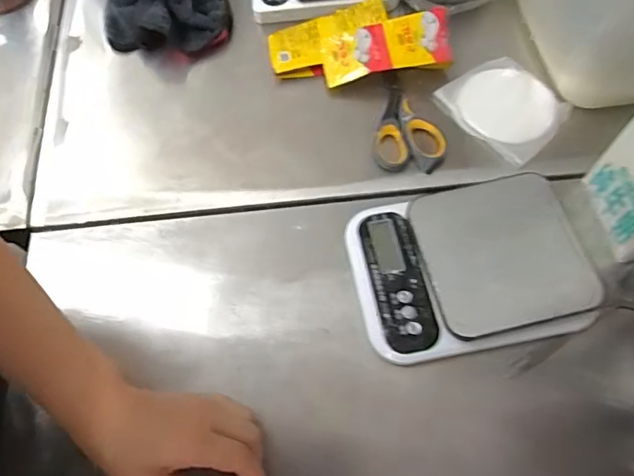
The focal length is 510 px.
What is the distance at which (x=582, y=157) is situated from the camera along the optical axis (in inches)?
20.16

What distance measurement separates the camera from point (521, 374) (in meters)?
0.43

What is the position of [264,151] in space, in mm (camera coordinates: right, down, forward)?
(-55, -92, 537)

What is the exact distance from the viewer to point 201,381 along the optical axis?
0.45 m

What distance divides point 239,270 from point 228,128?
0.552ft

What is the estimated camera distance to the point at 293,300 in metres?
0.47

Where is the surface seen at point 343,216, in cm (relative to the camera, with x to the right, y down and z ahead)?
(2.6, -2.1, 50.3)

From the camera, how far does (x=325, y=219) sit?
50.3 cm

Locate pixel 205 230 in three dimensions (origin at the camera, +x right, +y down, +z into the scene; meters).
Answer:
(-0.110, -0.007, 0.501)

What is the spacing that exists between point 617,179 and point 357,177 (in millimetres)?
232

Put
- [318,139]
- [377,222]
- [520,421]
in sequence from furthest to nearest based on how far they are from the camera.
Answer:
[318,139], [377,222], [520,421]

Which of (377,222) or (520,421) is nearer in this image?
(520,421)

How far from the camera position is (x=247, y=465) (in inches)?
14.76

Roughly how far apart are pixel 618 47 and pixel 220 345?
44.4 cm

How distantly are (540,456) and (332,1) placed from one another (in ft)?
1.67

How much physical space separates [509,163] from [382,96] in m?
0.15

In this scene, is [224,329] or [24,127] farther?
[24,127]

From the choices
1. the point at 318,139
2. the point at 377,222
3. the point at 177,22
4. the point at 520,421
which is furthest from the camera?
the point at 177,22

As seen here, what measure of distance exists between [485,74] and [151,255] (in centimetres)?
40.1

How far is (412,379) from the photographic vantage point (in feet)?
1.44

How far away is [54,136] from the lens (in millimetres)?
559

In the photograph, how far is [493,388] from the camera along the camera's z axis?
1.413 feet

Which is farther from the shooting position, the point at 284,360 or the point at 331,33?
the point at 331,33
